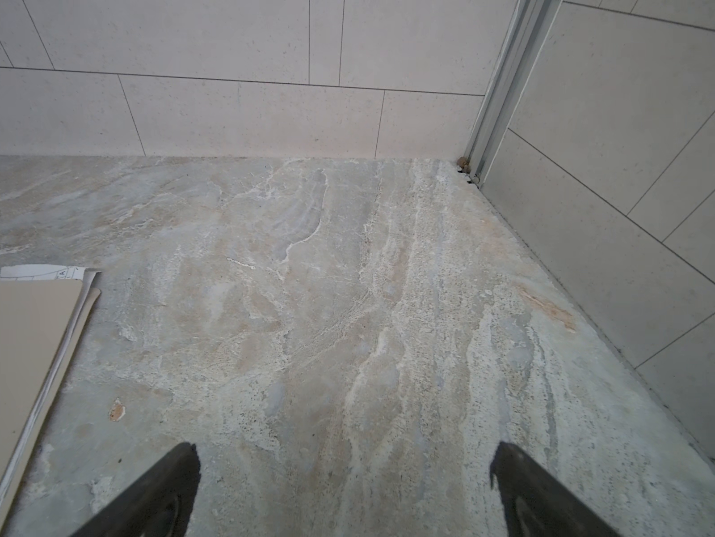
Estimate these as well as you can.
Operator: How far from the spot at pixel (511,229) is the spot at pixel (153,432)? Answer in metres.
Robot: about 0.361 m
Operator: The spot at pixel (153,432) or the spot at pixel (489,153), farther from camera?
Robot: the spot at pixel (489,153)
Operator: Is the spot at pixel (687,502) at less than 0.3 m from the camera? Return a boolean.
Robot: true
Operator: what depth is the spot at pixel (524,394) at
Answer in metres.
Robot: about 0.202 m
